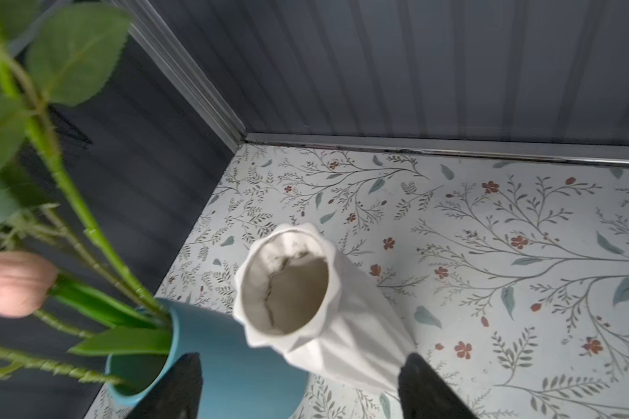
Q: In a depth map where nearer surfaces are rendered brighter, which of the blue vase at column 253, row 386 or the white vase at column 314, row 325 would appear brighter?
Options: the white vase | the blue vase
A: the white vase
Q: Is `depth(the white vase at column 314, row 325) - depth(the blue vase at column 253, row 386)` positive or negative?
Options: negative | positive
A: negative
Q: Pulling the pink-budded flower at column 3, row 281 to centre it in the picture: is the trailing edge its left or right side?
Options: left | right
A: left
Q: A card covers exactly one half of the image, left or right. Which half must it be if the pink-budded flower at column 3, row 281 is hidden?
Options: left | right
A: left
